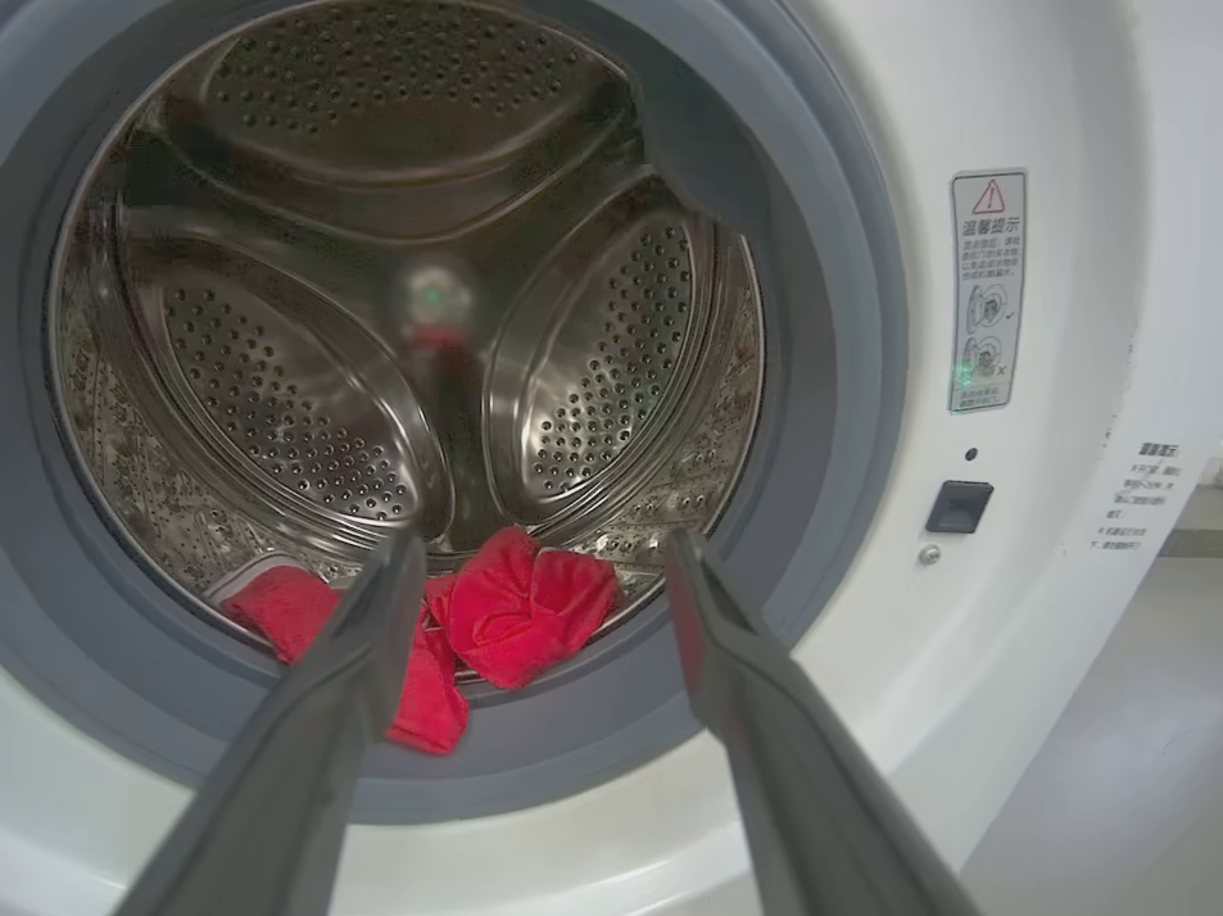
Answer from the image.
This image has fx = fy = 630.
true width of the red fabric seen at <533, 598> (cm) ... 7.6
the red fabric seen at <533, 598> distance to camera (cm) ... 32.3
